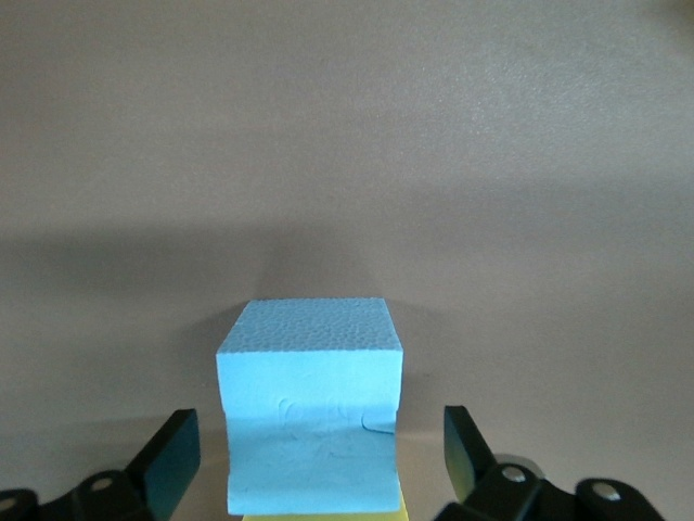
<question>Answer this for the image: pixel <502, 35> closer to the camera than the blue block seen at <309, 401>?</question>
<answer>no</answer>
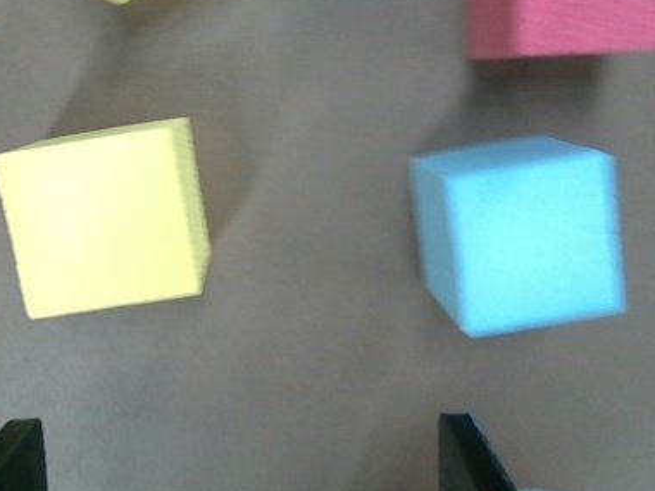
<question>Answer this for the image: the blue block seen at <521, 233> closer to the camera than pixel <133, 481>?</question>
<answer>yes</answer>
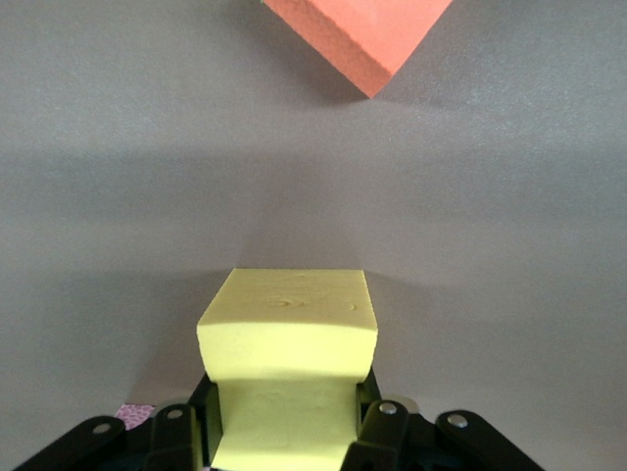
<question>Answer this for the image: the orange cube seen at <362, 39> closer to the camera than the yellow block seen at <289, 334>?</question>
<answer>yes</answer>
